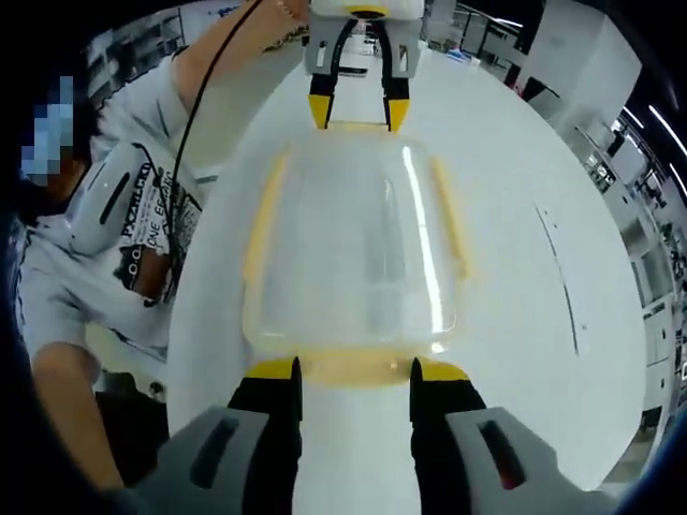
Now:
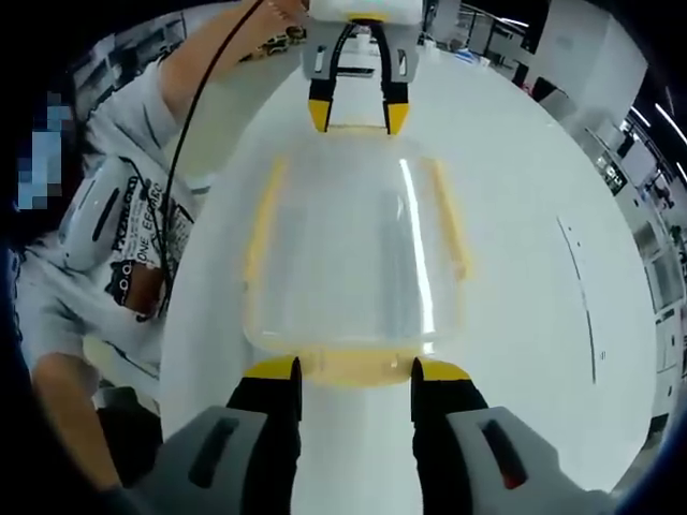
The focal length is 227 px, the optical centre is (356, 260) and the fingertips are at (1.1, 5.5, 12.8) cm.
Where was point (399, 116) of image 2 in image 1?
[400, 112]
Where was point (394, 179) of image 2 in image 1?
[394, 177]
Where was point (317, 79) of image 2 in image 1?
[318, 74]
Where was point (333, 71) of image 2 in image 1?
[334, 66]
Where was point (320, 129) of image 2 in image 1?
[320, 125]
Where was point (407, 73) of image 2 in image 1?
[408, 69]
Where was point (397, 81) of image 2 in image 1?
[398, 76]
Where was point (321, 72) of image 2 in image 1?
[323, 67]
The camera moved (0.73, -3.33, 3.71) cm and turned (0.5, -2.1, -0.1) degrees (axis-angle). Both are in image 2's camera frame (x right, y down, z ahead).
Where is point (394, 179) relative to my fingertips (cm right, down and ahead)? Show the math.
Same point in image 1: (394, 177)
Lens distortion: too large to triangulate
Depth ~ 26.6 cm
Right of the camera ~ 4.7 cm
Down from the camera ~ -10.1 cm
Offset = (right, down, depth) - fingertips = (4.7, -10.1, 26.6) - (1.1, 5.5, 12.8) = (3.6, -15.6, 13.8) cm
Between the fingers? no
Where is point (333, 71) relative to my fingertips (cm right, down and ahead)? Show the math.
Same point in image 1: (334, 66)
Lens distortion: too large to triangulate
Depth ~ 14.4 cm
Right of the camera ~ -2.0 cm
Down from the camera ~ -16.4 cm
Offset = (right, down, depth) - fingertips = (-2.0, -16.4, 14.4) - (1.1, 5.5, 12.8) = (-3.1, -21.9, 1.6) cm
Between the fingers? no
